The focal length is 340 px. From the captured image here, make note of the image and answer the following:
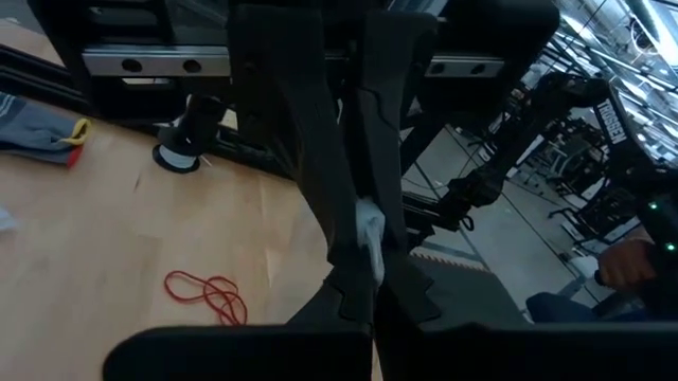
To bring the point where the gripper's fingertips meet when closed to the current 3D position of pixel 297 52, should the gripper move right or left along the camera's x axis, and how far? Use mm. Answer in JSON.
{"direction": "left", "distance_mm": 24}

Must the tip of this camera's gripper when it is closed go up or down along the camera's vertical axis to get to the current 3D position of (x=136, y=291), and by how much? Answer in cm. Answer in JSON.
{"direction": "down", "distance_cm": 7.7}

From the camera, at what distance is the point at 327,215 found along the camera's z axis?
0.330ft

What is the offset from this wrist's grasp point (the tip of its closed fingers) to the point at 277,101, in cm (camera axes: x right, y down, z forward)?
(-3.2, -5.0, 0.6)

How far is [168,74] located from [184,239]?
1.077 ft

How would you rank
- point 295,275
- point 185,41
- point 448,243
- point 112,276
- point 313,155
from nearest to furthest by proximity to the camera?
point 313,155
point 185,41
point 112,276
point 295,275
point 448,243

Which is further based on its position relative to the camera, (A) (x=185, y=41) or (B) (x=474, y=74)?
(B) (x=474, y=74)

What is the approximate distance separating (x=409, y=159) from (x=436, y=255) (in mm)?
1723

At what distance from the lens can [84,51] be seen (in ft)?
0.366

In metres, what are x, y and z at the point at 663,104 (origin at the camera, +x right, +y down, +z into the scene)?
(3.554, -0.985, 3.742)

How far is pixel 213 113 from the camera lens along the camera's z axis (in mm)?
502

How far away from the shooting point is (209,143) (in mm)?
531

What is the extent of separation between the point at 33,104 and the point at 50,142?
0.068 metres

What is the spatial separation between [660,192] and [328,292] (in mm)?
602

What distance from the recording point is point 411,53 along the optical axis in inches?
4.62

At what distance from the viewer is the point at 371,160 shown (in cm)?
10.4

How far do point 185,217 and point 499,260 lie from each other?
280.5 centimetres

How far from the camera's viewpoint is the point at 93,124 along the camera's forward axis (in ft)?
1.530

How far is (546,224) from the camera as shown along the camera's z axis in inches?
165.57

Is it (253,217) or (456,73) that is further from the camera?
(253,217)

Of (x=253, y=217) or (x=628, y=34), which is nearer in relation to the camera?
(x=253, y=217)

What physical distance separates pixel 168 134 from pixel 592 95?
729mm

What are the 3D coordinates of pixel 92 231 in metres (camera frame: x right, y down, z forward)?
(-0.261, 0.040, 0.357)

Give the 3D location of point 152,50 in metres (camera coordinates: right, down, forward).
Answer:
(-0.066, -0.050, 0.119)

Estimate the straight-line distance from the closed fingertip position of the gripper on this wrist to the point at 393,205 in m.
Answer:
0.018

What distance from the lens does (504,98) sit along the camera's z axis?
16.7cm

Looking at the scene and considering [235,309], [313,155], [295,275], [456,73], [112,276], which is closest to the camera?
[313,155]
